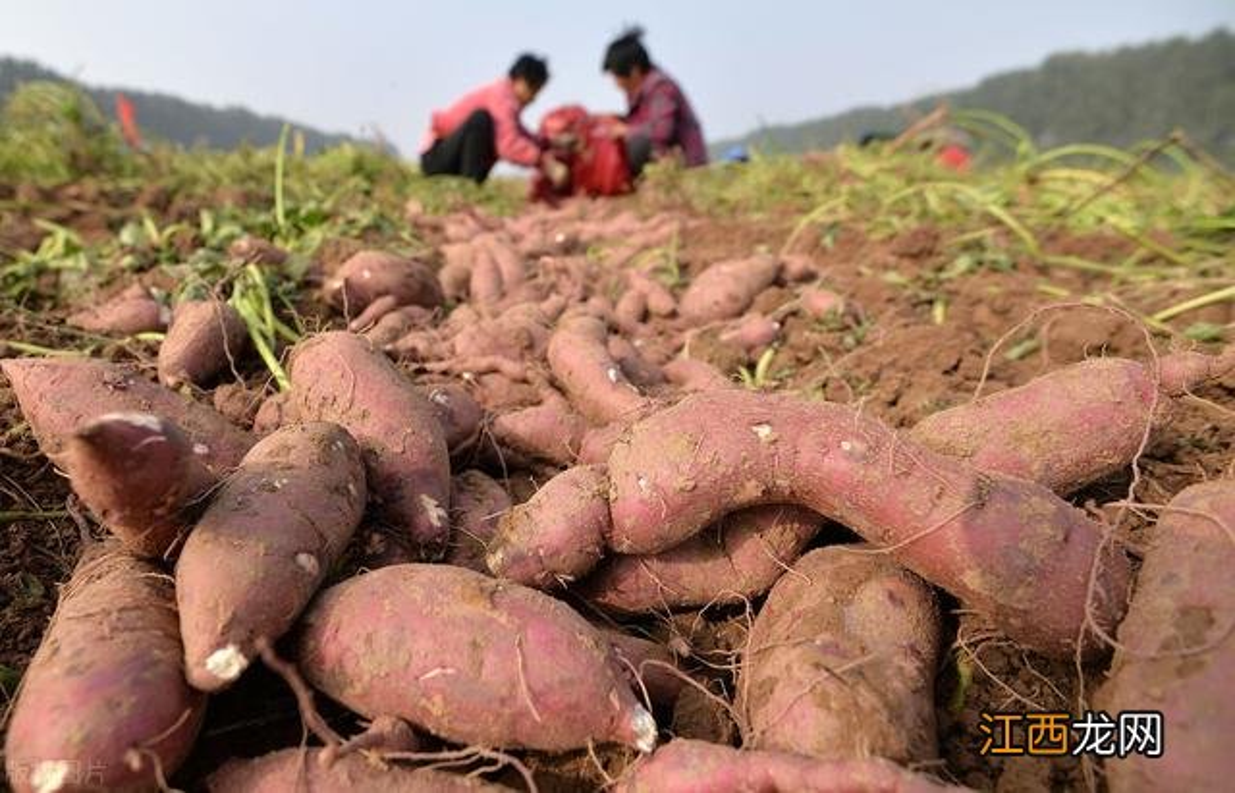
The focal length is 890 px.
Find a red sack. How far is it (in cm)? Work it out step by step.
Location: (583, 155)
Endpoints: (556, 109), (606, 193)
Size in pixels = sqrt((606 - 556)**2 + (193 - 109)**2) = 98 px
True size ~ 51.5 cm
Depth = focal length * true size / size in pixels = 890 * 51.5 / 98 = 467.7 cm
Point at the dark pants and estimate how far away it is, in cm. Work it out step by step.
Location: (464, 149)
Endpoints: (425, 172), (493, 132)
Size in pixels = sqrt((493 - 425)**2 + (172 - 132)**2) = 79 px
True size ~ 42.5 cm
Depth = focal length * true size / size in pixels = 890 * 42.5 / 79 = 478.8 cm
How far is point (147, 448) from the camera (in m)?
1.455
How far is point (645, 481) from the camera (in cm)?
162.1
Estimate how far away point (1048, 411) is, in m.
1.684
